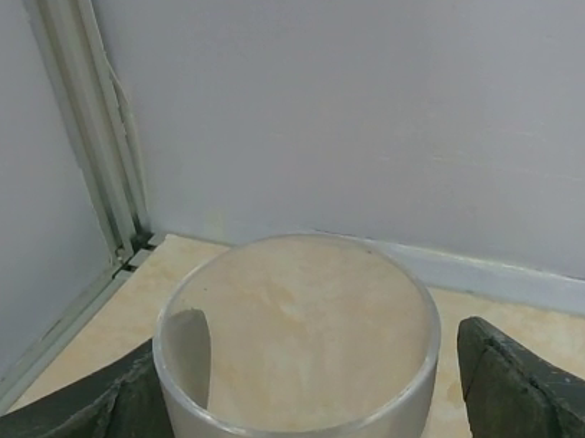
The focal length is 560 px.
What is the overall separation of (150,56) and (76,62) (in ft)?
0.171

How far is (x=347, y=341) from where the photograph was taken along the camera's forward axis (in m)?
0.143

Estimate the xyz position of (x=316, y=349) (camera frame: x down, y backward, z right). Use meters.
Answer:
(0.035, -0.147, 0.007)

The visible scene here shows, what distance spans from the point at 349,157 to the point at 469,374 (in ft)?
0.988

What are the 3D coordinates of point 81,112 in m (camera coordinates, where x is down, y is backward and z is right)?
(-0.081, -0.447, -0.162)

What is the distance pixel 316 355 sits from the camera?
148 mm

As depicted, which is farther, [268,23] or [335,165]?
[335,165]

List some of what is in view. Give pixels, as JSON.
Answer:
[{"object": "clear glass", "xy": [292, 401]}]

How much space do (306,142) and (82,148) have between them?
0.181 metres

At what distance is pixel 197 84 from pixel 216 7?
6.1 centimetres

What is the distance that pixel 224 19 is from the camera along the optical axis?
0.399 meters

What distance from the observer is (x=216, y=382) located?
0.453 ft

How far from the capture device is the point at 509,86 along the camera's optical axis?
1.148ft

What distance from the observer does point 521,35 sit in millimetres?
331

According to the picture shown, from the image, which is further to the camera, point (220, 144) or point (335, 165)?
point (220, 144)

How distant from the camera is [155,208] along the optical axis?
0.520 m

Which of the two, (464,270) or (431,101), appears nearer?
(431,101)

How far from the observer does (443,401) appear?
32.7cm
